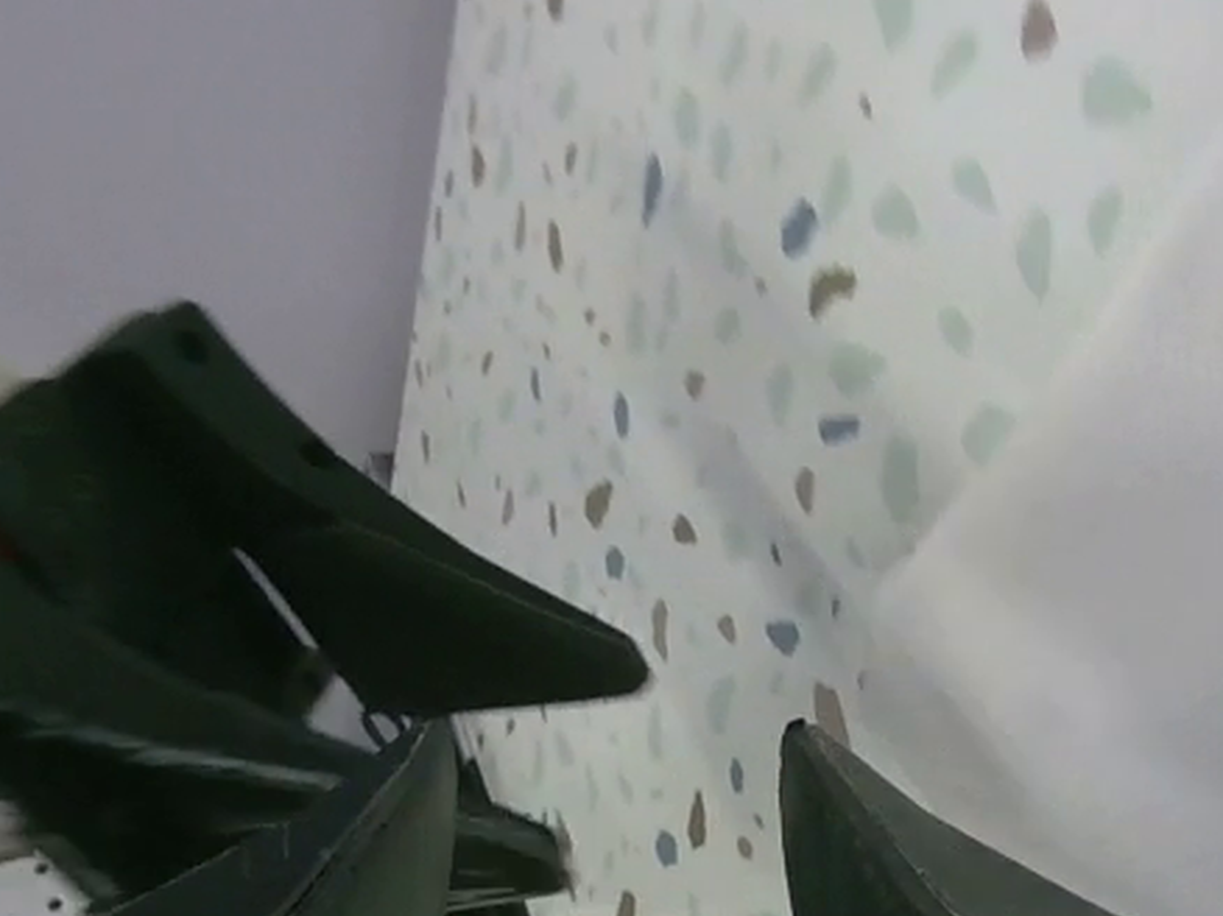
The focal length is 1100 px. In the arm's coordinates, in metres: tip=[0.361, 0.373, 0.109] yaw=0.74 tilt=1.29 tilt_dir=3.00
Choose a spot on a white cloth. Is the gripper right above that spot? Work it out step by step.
White cloth: pixel (1216, 543)
Spot straight below the gripper: (1136, 711)
Error right in the picture ≈ 0.016 m
Error up in the picture ≈ 0.029 m
Picture right, in the arm's axes = (cos(yaw), sin(yaw)) = (cos(0.74), sin(0.74)) = (0.738, 0.674)
Picture up, in the arm's axes = (-sin(yaw), cos(yaw)) = (-0.674, 0.738)
Move = error right * picture right + error up * picture up = 0.016 * (0.738, 0.674) + 0.029 * (-0.674, 0.738) = (-0.008, 0.032) m
Target = tip + move = (0.361, 0.373) + (-0.008, 0.032) = (0.353, 0.405) m
Distance to move = sqrt((-0.008)^2 + 0.032^2) = 0.033 m
Lined up (within 0.02 m)? 0.033 >= 0.02, so no
